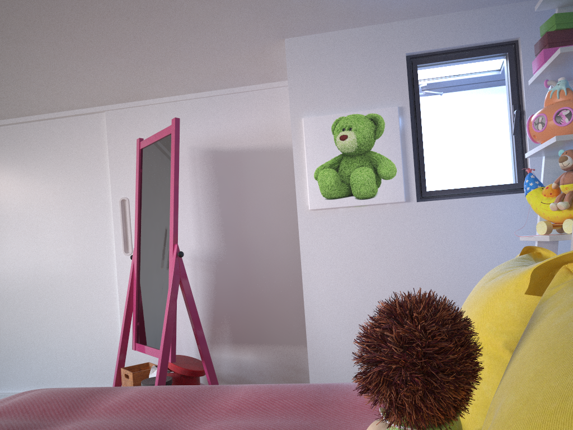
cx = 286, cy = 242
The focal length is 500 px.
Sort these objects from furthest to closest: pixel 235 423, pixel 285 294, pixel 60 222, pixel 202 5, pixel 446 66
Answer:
pixel 60 222 > pixel 285 294 > pixel 446 66 > pixel 202 5 > pixel 235 423

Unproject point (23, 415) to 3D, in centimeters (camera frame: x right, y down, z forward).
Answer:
(-68, 45, 129)

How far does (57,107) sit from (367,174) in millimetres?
1944

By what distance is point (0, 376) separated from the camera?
317 centimetres

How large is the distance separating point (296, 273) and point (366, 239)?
1.88ft

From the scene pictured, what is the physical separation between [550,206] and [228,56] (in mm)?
1691

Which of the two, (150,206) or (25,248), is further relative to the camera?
(25,248)

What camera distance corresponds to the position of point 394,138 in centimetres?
229

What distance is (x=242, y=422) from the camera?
109 cm

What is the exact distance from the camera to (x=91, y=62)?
2.55 metres

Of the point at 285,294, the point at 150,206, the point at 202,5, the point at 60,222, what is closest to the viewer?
the point at 202,5

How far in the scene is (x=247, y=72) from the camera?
2.67 meters

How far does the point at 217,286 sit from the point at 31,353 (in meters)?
1.32

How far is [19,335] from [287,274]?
1.78 meters

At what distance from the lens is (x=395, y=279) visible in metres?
2.31

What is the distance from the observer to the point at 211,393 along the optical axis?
1349mm

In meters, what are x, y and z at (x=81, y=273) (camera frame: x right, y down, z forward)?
(-1.26, 0.19, 3.06)

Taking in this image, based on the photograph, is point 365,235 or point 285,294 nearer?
point 365,235

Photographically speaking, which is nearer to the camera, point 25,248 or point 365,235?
point 365,235

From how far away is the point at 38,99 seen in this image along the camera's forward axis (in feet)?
9.46

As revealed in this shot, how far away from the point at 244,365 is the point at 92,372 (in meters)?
0.98

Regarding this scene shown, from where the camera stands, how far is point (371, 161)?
7.58 ft

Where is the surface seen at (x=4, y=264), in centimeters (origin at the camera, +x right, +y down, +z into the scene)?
(-180, 14, 316)
